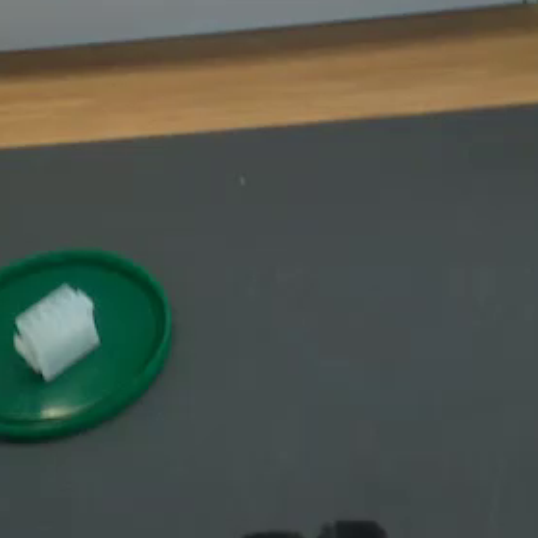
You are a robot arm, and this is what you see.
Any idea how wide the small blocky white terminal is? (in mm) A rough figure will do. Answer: 30 mm
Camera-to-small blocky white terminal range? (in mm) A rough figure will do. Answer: 409 mm
